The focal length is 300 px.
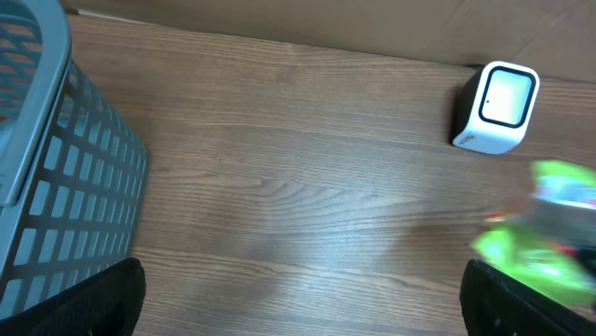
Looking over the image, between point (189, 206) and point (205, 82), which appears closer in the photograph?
point (189, 206)

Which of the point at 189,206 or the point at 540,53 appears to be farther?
the point at 540,53

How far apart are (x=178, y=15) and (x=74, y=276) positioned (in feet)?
1.43

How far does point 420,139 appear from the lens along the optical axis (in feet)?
1.68

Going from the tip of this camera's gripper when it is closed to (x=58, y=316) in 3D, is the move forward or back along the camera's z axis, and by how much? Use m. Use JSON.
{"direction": "back", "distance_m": 0.032}

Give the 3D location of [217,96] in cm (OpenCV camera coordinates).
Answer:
(-14.1, -12.3, 51.4)

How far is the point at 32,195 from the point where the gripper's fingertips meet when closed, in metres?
0.24

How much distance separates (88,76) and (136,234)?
287 millimetres

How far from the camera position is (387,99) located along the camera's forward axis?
529 millimetres

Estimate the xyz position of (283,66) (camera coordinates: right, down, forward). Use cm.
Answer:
(-2.9, -18.0, 53.4)

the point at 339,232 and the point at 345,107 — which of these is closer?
the point at 339,232

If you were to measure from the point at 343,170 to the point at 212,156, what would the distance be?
21.2 centimetres

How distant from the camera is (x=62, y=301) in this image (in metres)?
0.07

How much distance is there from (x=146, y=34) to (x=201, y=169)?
275 mm

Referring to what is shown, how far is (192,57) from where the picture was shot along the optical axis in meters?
0.53

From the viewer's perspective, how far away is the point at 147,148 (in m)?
0.48

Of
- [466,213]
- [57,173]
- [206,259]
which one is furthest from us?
[466,213]

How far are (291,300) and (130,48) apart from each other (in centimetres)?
50.2

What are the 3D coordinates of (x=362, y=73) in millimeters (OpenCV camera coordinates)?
(112, -171, 539)

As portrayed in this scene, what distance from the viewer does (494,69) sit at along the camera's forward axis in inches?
17.79

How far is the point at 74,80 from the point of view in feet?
0.87

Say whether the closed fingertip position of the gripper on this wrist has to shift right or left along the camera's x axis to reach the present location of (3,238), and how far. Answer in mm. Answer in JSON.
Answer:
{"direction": "left", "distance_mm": 196}

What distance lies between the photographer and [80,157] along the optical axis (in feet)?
0.94

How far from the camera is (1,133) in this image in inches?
15.81

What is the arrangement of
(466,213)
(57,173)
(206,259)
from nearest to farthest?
(57,173)
(206,259)
(466,213)

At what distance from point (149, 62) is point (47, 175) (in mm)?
346

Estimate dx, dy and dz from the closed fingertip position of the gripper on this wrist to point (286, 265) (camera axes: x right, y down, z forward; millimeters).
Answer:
(-19, 110, 357)
